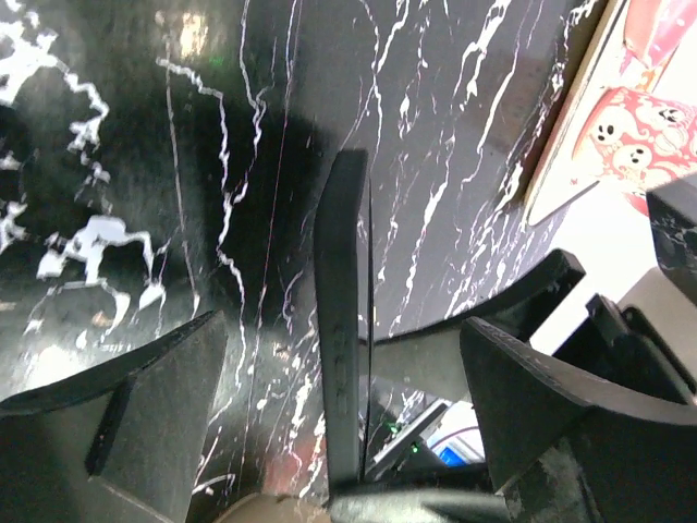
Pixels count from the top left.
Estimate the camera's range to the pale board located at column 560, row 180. 435 millimetres
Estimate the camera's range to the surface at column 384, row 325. 310 millimetres
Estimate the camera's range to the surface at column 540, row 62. 268 millimetres
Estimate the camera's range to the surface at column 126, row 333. 144 millimetres
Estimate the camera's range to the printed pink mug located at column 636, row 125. 370 millimetres
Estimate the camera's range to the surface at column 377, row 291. 269 millimetres
